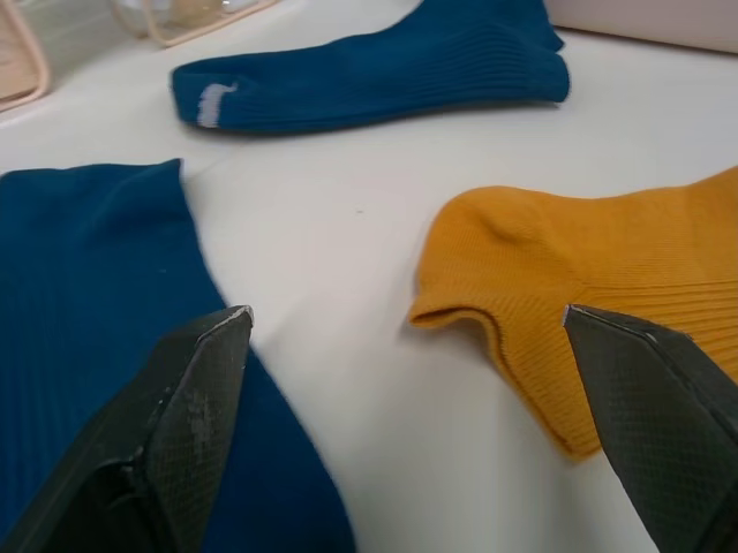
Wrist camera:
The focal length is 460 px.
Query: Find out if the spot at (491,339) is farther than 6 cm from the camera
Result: Yes
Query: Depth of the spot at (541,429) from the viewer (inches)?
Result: 4.6
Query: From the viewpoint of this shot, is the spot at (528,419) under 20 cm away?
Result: Yes
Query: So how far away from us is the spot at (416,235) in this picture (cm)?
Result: 16.4
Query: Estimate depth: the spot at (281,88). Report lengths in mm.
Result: 220
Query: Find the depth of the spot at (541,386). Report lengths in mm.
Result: 119
